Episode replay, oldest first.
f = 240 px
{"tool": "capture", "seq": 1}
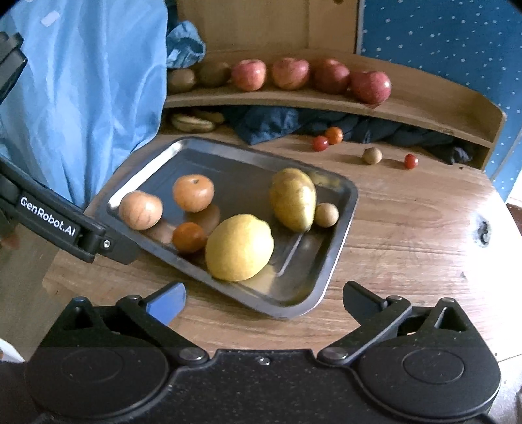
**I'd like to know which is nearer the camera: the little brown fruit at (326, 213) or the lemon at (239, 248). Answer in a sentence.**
Out of the little brown fruit at (326, 213) and the lemon at (239, 248), closest to the camera is the lemon.

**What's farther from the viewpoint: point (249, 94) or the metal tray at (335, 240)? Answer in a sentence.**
Of point (249, 94) and the metal tray at (335, 240), the one sitting further away is point (249, 94).

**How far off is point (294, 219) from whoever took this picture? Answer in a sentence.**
The scene depth at point (294, 219) is 24.6 centimetres.

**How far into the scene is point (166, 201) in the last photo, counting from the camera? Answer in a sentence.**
By my estimate, point (166, 201) in the last photo is 30.6 centimetres from the camera.

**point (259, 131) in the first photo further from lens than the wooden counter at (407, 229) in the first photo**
Yes

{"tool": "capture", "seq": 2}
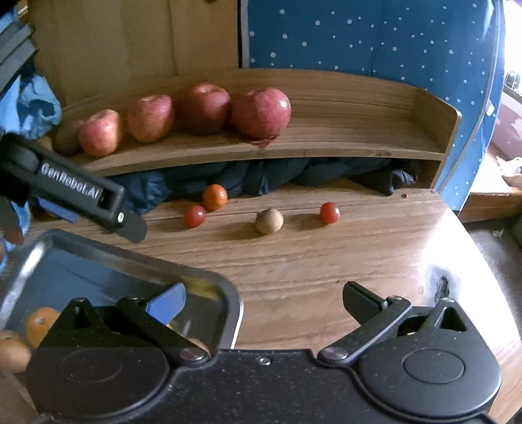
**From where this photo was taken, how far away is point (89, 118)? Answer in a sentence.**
Measured from the camera, point (89, 118) is 24.1 centimetres away.

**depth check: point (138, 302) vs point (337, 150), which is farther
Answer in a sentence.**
As for point (138, 302) and point (337, 150), the farther away is point (337, 150).

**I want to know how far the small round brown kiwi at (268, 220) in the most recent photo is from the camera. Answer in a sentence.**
The small round brown kiwi at (268, 220) in the most recent photo appears at a camera distance of 25.5 centimetres.

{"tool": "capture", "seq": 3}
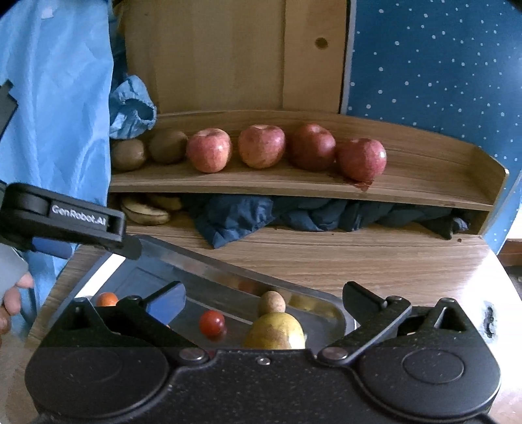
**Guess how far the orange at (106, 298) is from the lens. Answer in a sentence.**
The distance between the lens and the orange at (106, 298) is 21.2 centimetres.

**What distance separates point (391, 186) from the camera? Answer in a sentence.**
From where the picture was taken, point (391, 186) is about 31.4 centimetres away.

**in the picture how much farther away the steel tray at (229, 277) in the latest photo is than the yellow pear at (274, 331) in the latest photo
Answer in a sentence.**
Along the optical axis, the steel tray at (229, 277) in the latest photo is offset behind the yellow pear at (274, 331) in the latest photo by 9.1 centimetres.

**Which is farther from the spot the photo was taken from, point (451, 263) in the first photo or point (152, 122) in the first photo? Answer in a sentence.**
Checking point (451, 263) in the first photo against point (152, 122) in the first photo, the farther from the camera turns out to be point (152, 122) in the first photo.

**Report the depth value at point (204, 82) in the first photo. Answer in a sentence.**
The image puts point (204, 82) in the first photo at a depth of 40.0 centimetres.

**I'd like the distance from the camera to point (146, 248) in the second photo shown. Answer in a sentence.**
Looking through the camera, point (146, 248) in the second photo shown is about 25.3 centimetres away.

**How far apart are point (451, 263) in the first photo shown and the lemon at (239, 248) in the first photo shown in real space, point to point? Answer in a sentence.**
A straight line from point (451, 263) in the first photo shown to the lemon at (239, 248) in the first photo shown would be 24.4 centimetres long.

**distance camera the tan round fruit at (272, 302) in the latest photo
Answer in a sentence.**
The depth of the tan round fruit at (272, 302) in the latest photo is 22.8 centimetres.

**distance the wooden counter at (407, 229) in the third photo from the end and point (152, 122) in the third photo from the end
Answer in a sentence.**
Taking depth into account, the wooden counter at (407, 229) in the third photo from the end and point (152, 122) in the third photo from the end are 45.6 centimetres apart.

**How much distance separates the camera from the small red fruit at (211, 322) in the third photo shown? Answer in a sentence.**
The camera sees the small red fruit at (211, 322) in the third photo shown at a depth of 21.2 centimetres.

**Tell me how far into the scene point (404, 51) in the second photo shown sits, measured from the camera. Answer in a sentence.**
The camera is separated from point (404, 51) in the second photo shown by 26.4 centimetres.

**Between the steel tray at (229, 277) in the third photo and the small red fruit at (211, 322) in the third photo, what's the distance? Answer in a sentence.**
distance from the steel tray at (229, 277) in the third photo to the small red fruit at (211, 322) in the third photo is roughly 6.3 centimetres

